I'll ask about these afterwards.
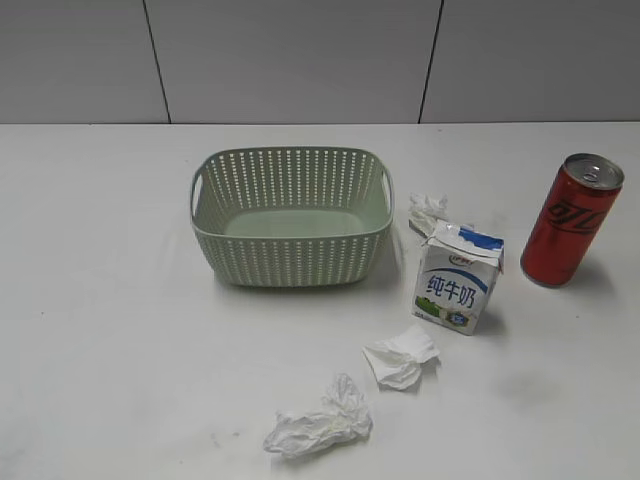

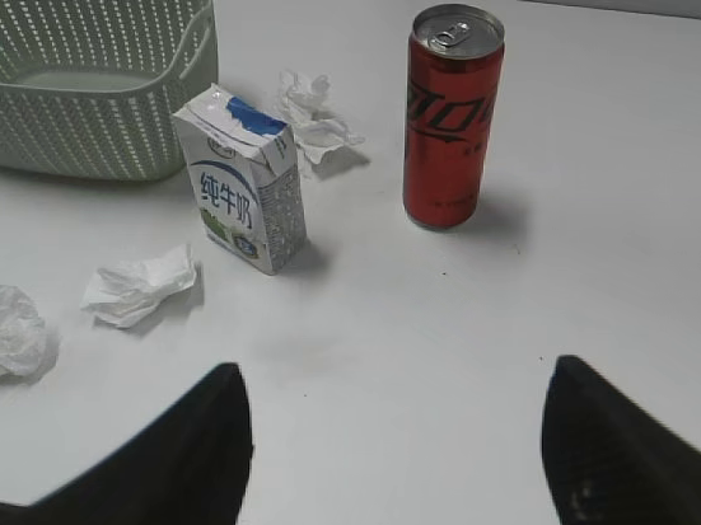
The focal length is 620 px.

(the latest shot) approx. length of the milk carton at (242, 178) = 4.7 inches
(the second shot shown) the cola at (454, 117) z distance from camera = 14.9 inches
